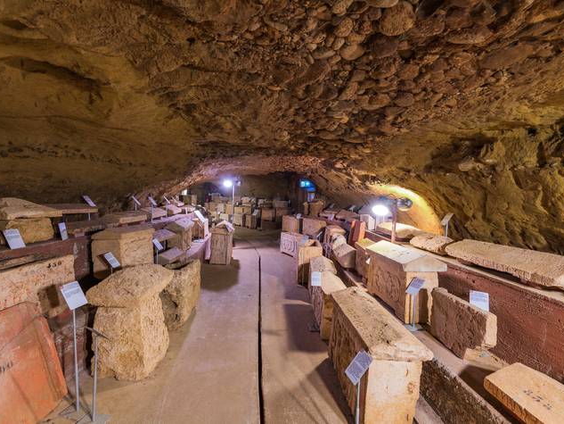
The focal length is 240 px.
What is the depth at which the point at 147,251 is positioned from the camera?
148 inches

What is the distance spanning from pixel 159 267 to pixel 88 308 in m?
0.88

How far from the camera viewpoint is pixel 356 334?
91.0 inches

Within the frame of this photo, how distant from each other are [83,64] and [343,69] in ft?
8.01

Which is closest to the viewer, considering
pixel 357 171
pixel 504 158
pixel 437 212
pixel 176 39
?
pixel 176 39

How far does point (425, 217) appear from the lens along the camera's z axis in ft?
18.9

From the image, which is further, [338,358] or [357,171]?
[357,171]

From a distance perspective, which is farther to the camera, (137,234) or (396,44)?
(137,234)

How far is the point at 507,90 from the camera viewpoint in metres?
2.49

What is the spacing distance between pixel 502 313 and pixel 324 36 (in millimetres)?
3720

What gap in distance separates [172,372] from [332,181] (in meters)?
7.06

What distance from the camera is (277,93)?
294 centimetres

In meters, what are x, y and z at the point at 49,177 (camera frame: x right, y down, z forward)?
(-3.44, -0.51, 3.51)

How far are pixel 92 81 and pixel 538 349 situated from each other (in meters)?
5.54

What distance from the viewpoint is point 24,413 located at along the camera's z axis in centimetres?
195

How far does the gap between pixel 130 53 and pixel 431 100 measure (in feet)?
10.3

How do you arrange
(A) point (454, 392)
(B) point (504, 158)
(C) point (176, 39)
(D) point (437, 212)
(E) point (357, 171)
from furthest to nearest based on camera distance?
(E) point (357, 171) > (D) point (437, 212) > (B) point (504, 158) > (A) point (454, 392) > (C) point (176, 39)

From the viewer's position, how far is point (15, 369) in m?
1.99

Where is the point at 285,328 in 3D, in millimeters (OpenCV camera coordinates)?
(52, 1868, 3871)

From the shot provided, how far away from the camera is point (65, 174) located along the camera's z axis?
3.67 m

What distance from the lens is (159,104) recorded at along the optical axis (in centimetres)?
302

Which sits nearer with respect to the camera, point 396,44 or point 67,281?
point 396,44

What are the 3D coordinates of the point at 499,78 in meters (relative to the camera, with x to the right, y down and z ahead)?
(2.08, -1.27, 2.32)
